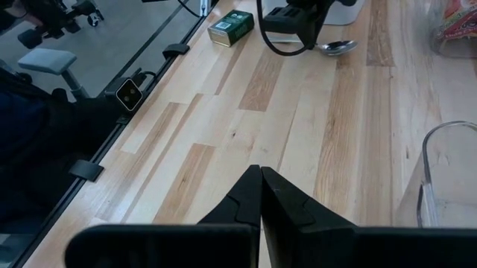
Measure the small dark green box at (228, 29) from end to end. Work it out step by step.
True size ~ 9.5 cm
Edge pixels: (213, 41), (251, 13)
Size in pixels = sqrt((251 - 213)**2 + (41 - 13)**2) = 47 px
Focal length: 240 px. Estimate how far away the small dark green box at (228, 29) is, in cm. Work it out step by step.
Depth = focal length * true size / size in pixels = 240 * 9.5 / 47 = 48.5 cm
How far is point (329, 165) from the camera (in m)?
0.289
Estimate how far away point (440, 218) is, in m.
0.230
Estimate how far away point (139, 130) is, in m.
0.400
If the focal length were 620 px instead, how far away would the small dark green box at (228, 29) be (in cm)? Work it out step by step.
Depth = focal length * true size / size in pixels = 620 * 9.5 / 47 = 125.3 cm
